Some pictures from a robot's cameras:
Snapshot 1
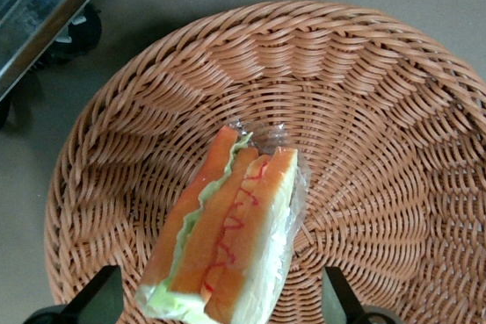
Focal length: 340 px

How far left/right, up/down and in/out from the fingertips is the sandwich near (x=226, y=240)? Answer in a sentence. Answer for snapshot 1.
Move the gripper 2 mm right, 23 mm up and 15 mm back.

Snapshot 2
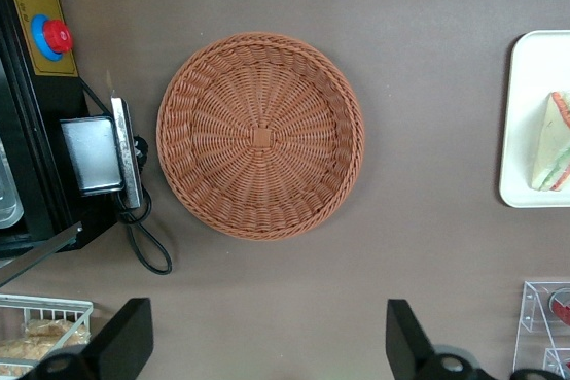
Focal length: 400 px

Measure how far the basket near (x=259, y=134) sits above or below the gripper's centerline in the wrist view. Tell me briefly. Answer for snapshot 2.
42 mm up relative to the gripper axis.

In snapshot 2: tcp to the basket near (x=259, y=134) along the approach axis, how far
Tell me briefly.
The basket near (x=259, y=134): 442 mm.

